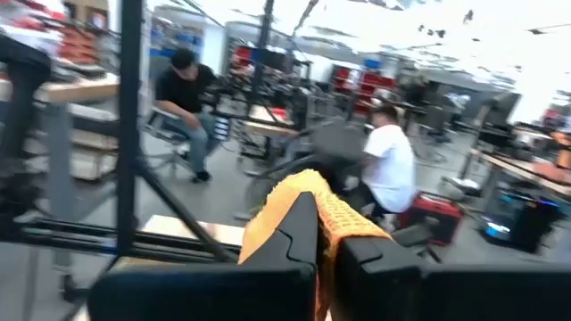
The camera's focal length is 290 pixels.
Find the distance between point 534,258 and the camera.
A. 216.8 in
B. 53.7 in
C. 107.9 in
C

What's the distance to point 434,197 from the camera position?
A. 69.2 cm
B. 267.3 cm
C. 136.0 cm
B

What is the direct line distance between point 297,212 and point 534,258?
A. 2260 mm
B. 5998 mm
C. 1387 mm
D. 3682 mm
D

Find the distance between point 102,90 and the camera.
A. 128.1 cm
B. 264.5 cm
A

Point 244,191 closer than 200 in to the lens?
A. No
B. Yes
B

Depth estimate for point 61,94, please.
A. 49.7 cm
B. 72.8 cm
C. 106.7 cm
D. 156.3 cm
C

